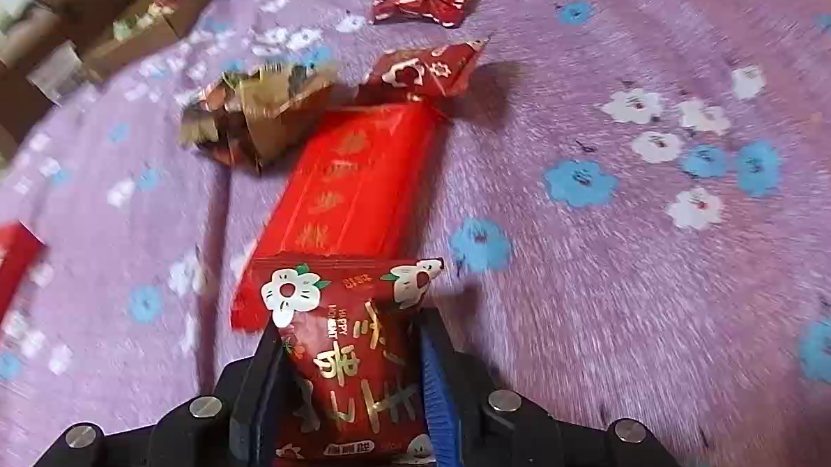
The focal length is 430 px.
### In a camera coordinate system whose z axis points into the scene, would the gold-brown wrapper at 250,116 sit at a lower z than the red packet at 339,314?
no

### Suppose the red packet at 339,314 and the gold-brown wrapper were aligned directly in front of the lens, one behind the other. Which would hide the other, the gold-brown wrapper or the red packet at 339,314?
the red packet

